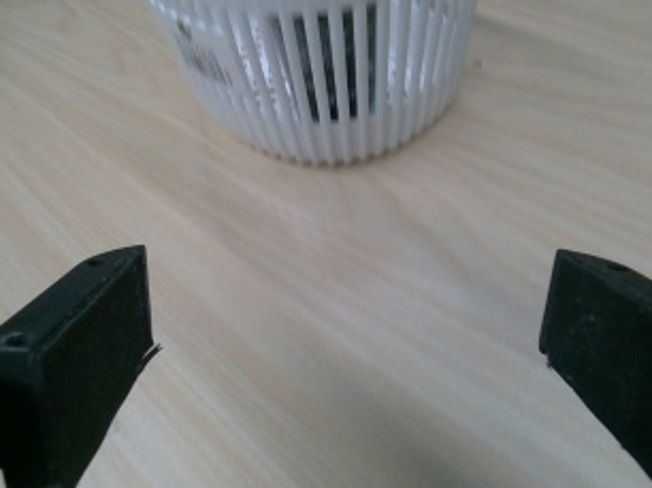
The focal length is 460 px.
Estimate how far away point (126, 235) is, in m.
0.217
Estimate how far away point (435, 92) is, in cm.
20.1
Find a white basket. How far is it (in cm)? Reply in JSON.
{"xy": [254, 26], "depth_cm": 15.9}
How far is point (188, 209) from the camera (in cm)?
22.0
